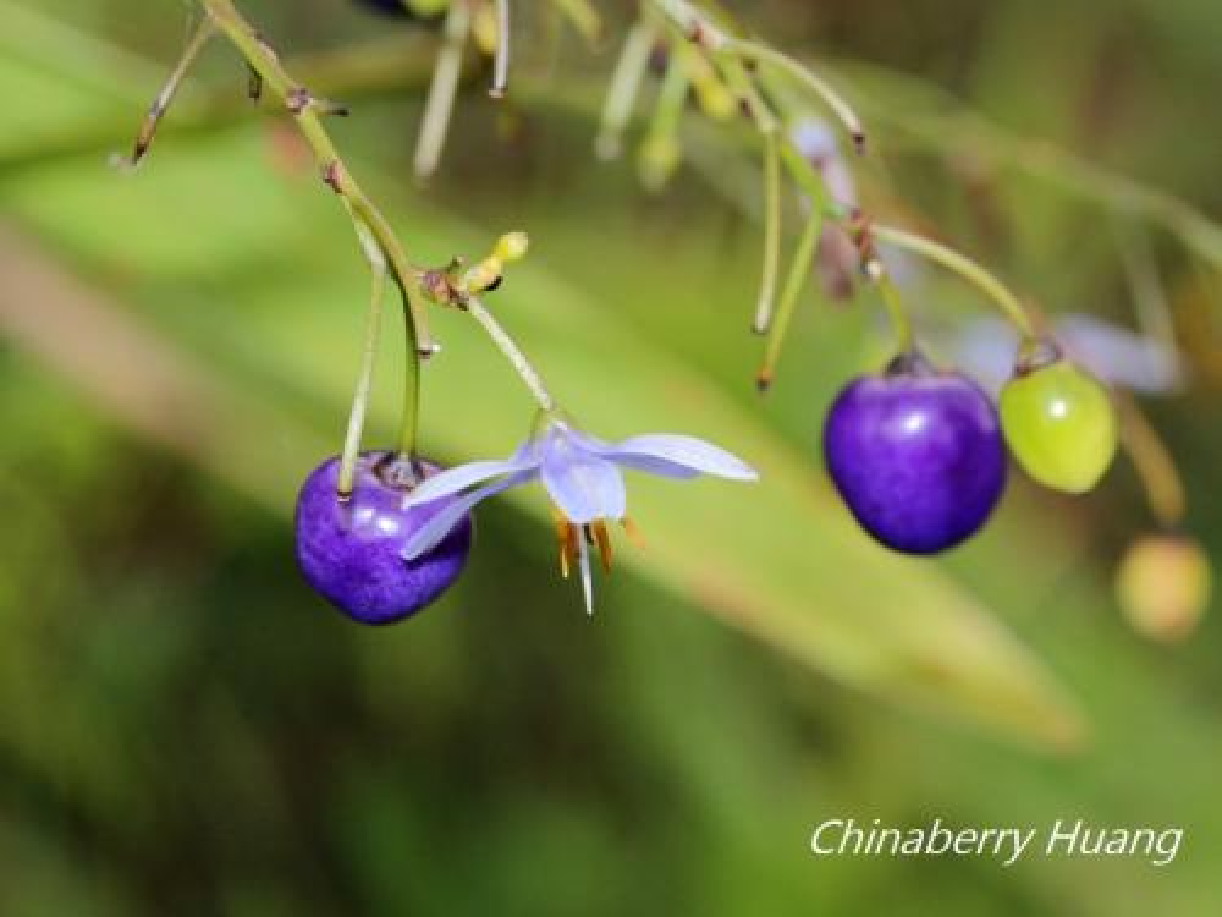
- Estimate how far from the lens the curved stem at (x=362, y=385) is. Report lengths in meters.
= 0.155
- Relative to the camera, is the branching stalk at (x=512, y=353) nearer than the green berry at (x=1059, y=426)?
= yes
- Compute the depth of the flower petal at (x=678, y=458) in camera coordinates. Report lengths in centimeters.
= 15.7
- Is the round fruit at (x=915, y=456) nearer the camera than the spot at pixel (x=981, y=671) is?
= yes
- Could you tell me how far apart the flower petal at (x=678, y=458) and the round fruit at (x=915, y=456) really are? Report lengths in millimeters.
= 21
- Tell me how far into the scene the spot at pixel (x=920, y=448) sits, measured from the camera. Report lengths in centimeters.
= 17.3
